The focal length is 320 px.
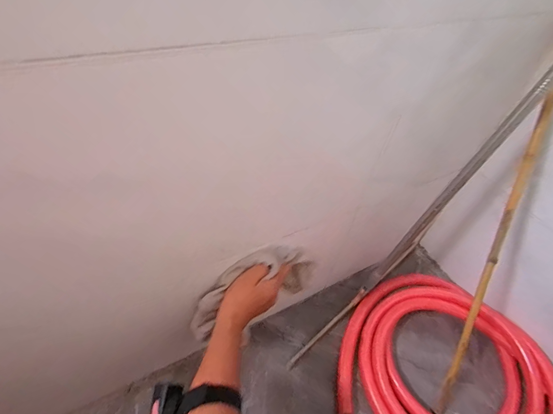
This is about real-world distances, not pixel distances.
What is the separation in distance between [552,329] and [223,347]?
79.4 cm

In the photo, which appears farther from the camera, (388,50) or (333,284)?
(333,284)

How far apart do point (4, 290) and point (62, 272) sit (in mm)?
51

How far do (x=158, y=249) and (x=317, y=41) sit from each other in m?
0.29

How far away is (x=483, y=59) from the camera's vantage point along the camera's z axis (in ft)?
1.52

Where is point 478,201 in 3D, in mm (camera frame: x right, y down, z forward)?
(442, -11, 717)

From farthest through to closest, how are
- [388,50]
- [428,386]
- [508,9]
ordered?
[428,386] → [508,9] → [388,50]

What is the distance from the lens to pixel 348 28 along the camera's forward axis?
0.30 meters

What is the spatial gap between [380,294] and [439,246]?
201mm

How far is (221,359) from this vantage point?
0.42 metres

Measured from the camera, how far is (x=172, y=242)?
0.40m

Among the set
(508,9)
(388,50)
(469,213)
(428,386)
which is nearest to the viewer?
(388,50)

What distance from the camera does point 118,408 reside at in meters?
0.57

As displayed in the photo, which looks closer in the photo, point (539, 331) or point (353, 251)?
point (353, 251)

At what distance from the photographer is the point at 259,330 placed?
69.3cm

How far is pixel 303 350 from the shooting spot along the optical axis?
656mm

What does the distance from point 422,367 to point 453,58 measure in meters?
0.59

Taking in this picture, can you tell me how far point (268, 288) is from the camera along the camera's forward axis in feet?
1.59

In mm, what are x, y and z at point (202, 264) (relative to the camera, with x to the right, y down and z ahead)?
(-104, 81, 451)

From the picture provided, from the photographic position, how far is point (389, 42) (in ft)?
1.12

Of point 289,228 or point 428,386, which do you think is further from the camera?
point 428,386

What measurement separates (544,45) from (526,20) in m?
0.09

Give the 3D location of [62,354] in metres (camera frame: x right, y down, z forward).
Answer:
(-0.316, 0.219, 0.471)
